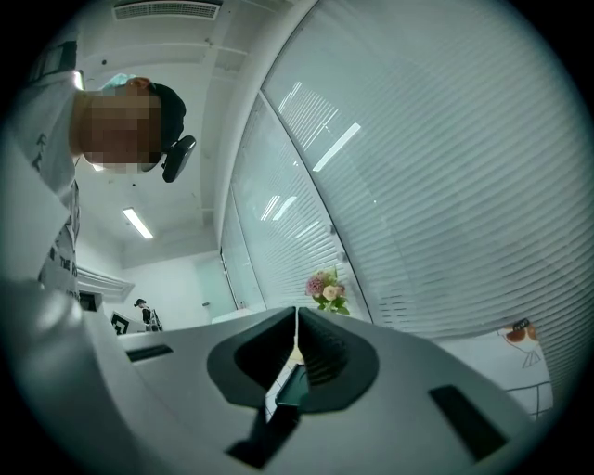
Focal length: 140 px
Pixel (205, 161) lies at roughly 2.22 m from the camera.
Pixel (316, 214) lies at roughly 0.56 m from the camera.
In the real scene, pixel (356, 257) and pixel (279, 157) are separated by 0.64 m, point to point.
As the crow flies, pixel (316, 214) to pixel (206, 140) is 2.62 m.
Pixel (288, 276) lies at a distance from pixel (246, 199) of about 0.81 m.
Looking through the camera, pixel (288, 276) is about 0.85 m away.
